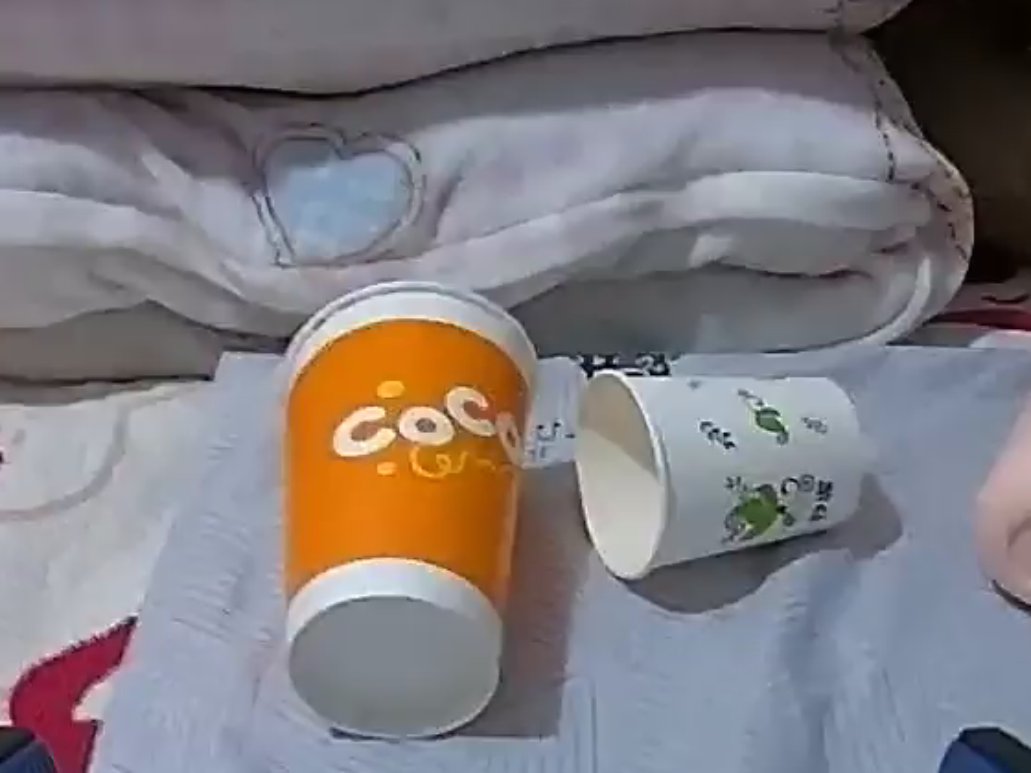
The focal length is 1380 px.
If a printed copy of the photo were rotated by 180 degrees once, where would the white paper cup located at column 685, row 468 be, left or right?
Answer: Left
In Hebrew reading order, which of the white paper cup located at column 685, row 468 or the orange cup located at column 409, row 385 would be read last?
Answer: The orange cup
